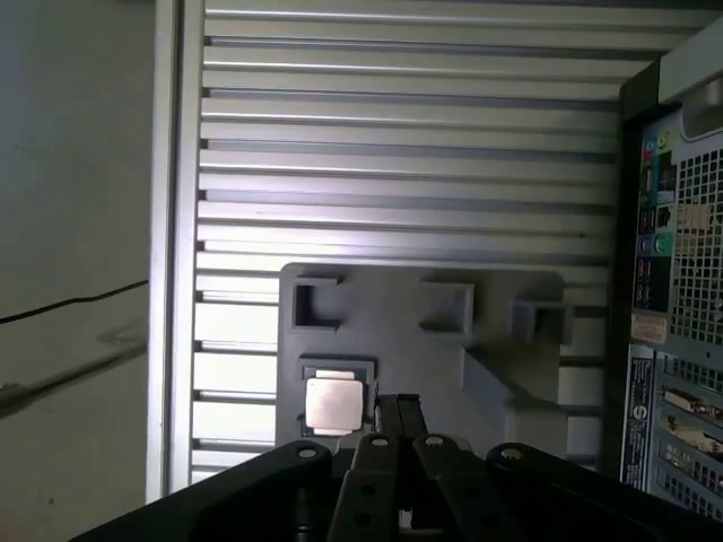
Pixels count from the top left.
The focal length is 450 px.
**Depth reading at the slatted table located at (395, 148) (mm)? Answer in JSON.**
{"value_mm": 345}

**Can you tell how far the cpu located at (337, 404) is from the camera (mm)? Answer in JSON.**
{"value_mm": 331}

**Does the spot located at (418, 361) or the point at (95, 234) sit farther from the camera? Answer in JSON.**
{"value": "point at (95, 234)"}

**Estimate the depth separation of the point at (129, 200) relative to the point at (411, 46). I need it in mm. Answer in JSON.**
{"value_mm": 840}

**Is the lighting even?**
No, there are bright glare spots and shadows

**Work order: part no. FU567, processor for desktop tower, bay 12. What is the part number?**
FU567

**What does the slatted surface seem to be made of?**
Metal, probably aluminium

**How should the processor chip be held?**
Gently, by its edges

